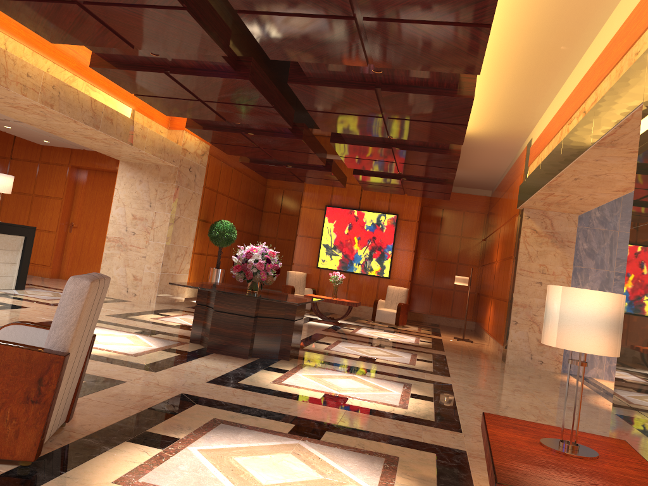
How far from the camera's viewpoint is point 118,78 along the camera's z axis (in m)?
7.48

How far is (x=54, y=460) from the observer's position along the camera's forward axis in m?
2.92

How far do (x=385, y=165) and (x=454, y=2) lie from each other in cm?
658

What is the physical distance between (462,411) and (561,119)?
165 inches

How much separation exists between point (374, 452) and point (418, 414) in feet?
4.56

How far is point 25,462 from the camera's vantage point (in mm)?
2783

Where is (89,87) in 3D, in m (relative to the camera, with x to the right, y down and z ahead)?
(-3.65, -2.07, 8.74)

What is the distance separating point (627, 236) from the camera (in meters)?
9.68

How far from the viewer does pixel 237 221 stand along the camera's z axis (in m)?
15.9

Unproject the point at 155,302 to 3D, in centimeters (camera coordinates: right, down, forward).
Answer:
(-331, 160, 1100)

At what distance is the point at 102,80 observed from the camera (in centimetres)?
901

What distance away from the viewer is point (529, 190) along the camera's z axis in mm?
8891

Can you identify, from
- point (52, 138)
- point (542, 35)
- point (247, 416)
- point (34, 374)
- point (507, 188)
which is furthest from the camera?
point (507, 188)

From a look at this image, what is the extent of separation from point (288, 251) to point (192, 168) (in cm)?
646

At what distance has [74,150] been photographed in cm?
1319

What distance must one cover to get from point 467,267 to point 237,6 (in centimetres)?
1328

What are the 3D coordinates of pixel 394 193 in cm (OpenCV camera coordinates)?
(178, -69, 1413)

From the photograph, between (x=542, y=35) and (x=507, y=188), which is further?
(x=507, y=188)

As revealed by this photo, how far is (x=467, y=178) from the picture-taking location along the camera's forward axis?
612 inches

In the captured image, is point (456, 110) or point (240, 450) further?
point (456, 110)

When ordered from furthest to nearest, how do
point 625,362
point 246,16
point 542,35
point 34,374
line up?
point 542,35 > point 246,16 > point 625,362 > point 34,374

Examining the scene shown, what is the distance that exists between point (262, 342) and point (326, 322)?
213 inches

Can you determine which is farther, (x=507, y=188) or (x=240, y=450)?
(x=507, y=188)
